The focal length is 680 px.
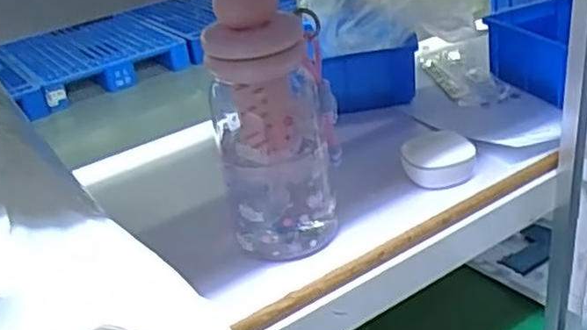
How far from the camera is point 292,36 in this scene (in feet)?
1.48

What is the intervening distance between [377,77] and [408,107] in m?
0.04

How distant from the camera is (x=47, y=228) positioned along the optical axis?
1.136 feet

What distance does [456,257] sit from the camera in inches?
21.76

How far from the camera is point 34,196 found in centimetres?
34.6

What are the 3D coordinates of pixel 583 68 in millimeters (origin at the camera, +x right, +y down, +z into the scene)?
(223, -75, 515)

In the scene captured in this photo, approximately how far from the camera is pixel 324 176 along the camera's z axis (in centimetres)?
48.8

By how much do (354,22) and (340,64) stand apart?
81mm

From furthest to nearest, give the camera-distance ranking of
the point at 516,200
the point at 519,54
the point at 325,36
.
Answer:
the point at 325,36
the point at 519,54
the point at 516,200

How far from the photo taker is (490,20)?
0.71m

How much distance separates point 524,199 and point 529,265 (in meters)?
0.24

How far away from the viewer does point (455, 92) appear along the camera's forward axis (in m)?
0.71

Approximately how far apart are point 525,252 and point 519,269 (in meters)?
0.04

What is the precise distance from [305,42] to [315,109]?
4.6 centimetres

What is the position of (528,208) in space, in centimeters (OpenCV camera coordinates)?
(20.6, 3.8, 58.8)

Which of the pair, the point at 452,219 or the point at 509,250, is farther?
the point at 509,250

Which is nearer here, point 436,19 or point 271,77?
point 271,77

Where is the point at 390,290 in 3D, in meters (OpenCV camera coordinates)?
(0.074, 0.096, 0.513)

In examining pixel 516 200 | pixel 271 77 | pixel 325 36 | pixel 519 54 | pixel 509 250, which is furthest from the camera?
pixel 509 250

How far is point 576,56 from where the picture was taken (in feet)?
1.70

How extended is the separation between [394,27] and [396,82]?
0.199 ft

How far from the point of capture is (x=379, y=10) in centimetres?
72.7

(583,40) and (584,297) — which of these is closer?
(583,40)
